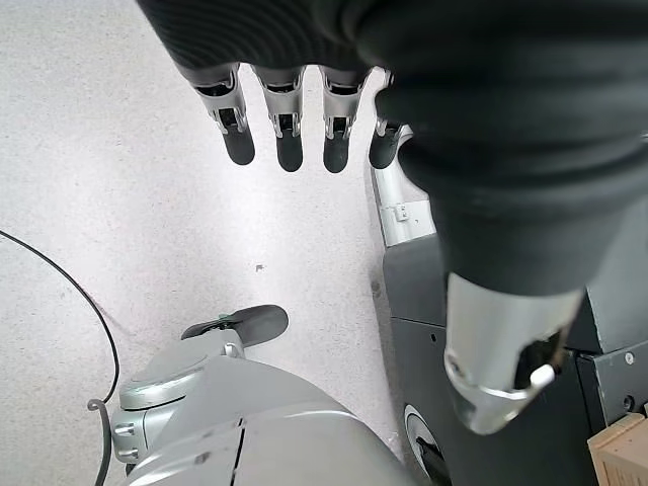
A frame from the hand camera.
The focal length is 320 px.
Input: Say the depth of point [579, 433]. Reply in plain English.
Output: Approximately 11.7 inches.
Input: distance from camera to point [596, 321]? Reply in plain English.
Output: The camera is 11.1 inches from point [596, 321].
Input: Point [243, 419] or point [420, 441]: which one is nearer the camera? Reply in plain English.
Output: Should be point [243, 419].
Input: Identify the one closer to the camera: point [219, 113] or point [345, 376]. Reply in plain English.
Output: Closer: point [219, 113]
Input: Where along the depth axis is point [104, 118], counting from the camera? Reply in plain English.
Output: Close to 23.5 inches.
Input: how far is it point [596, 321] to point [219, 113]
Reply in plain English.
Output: The distance is about 13.4 inches.
